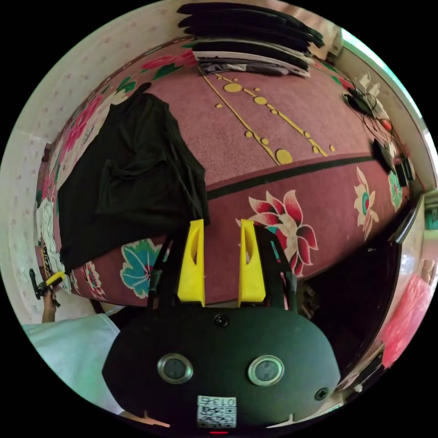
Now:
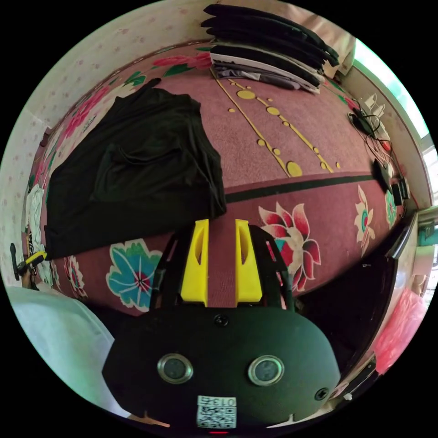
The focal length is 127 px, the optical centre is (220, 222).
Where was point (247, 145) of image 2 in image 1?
[235, 139]
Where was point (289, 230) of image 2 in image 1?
[281, 217]
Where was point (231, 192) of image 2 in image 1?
[221, 186]
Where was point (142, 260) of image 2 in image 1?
[149, 255]
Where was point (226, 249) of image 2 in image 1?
[222, 239]
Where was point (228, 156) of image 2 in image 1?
[218, 151]
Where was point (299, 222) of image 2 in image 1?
[291, 209]
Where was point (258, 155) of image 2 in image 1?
[246, 147]
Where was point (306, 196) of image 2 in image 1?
[298, 182]
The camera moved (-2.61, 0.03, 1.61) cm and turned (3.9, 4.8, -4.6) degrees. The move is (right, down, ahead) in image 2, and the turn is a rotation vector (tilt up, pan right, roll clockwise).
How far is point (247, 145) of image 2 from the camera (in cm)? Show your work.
Match in image 1: (235, 139)
Lens distortion: too large to triangulate
Depth ≈ 19.5 cm
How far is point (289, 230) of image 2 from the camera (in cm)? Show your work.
Match in image 1: (281, 217)
Lens distortion: too large to triangulate
Depth ≈ 18.0 cm
